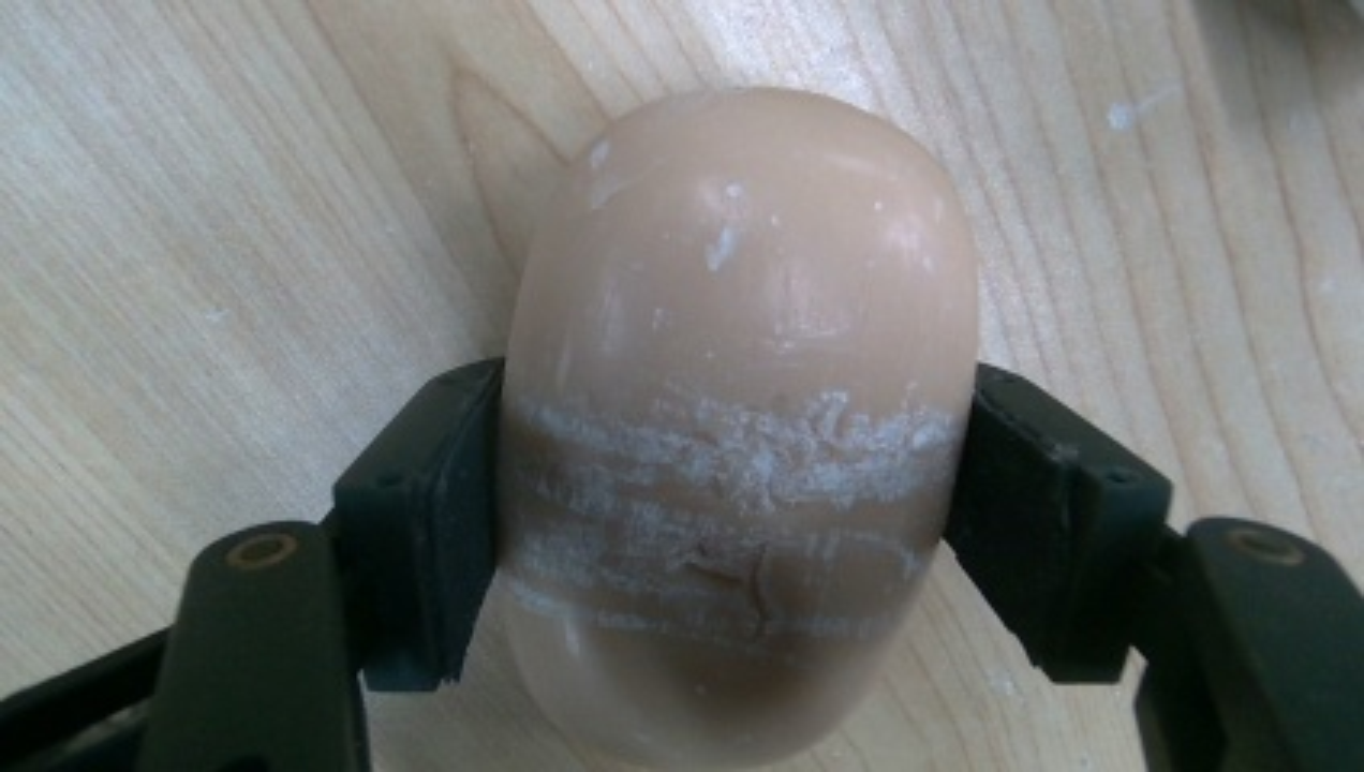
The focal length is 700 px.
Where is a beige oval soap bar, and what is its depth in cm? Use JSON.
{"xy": [741, 352], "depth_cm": 6.6}
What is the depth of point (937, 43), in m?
0.09
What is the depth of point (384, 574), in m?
0.06
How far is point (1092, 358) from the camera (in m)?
0.10
